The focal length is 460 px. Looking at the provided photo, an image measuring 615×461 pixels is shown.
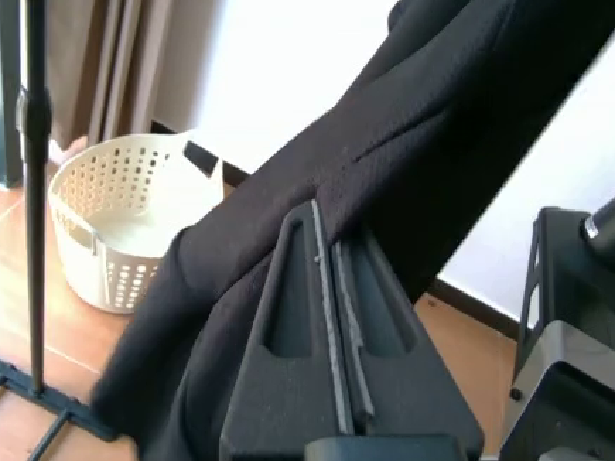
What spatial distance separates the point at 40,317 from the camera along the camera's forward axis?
734mm

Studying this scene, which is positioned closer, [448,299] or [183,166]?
[183,166]

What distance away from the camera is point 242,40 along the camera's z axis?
1286 mm

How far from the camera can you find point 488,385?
1.49 metres

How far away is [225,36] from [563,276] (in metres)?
1.11

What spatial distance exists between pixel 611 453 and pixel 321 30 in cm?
111.5

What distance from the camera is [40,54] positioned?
1.342ft

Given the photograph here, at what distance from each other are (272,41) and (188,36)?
9.87 inches

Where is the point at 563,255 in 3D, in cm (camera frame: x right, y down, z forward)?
(28.7, 2.8, 52.5)

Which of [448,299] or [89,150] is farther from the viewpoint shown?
[448,299]

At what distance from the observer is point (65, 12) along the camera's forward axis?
1.06 m

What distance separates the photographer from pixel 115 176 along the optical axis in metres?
1.19

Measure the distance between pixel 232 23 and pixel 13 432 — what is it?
112.7 centimetres

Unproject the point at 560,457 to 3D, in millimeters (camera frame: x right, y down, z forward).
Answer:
(202, 181, 368)

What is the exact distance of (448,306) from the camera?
1.66 meters

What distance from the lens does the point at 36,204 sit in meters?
0.54

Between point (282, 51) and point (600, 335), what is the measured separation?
108.1cm

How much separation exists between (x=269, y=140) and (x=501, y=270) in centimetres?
87.0

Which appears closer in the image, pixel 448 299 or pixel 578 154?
pixel 578 154

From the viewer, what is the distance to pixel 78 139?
1.37 m

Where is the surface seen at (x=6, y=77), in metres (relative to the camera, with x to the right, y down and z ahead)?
(-0.708, -0.361, 1.047)
